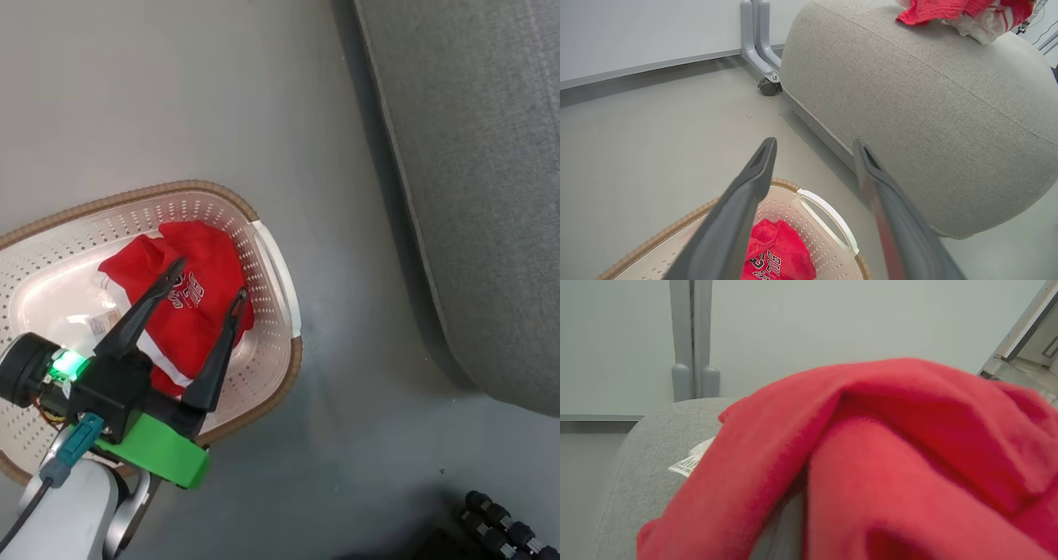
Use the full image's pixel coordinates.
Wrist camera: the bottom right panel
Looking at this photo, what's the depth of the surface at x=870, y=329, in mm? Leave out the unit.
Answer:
660
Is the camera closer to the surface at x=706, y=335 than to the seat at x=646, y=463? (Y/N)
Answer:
N
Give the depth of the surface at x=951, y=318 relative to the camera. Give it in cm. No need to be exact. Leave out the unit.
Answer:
72
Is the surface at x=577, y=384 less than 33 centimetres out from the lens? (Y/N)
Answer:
N
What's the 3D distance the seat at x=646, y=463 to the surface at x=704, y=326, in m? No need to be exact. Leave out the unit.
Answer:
0.41
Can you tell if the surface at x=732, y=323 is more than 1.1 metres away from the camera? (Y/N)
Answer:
N
